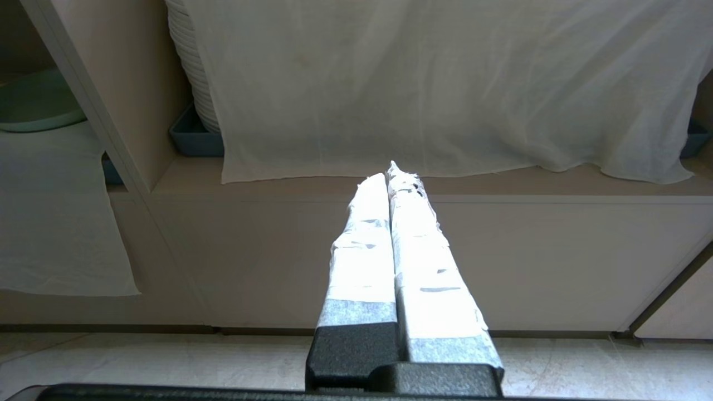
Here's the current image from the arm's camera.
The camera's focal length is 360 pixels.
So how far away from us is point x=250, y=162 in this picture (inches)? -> Approximately 20.0 in.
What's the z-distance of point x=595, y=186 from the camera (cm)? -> It's 48.0 cm away.
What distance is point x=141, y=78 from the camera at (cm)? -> Its depth is about 45.8 cm.
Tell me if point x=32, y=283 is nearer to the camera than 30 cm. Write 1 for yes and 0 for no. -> 0
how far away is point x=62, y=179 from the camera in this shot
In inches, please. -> Approximately 18.7 in.
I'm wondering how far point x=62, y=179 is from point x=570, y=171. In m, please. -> Best guess: 0.693 m.
